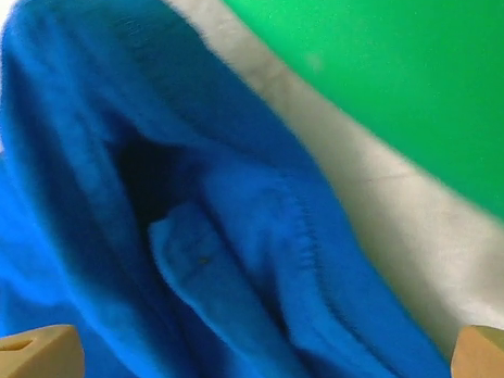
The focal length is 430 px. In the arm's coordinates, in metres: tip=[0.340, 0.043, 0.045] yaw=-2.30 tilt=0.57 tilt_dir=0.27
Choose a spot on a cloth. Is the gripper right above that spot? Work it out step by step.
Cloth: at (150, 213)
Where the gripper would land: (315, 297)
Offset right in the image: about -0.051 m
Offset up in the image: about 0.019 m
Image right, in the arm's axes = (cos(yaw), sin(yaw)) = (cos(-2.30), sin(-2.30)) = (-0.666, -0.746)
Image up, in the arm's axes = (-sin(yaw), cos(yaw)) = (0.746, -0.666)
Move = offset right * image right + offset up * image up = -0.051 * (-0.666, -0.746) + 0.019 * (0.746, -0.666) = (0.048, 0.025) m
Goal = tip + move = (0.340, 0.043) + (0.048, 0.025) = (0.388, 0.068) m
Distance to move = sqrt(0.048^2 + 0.025^2) = 0.054 m
Lined up (within 0.02 m)? 0.054 >= 0.02, so no
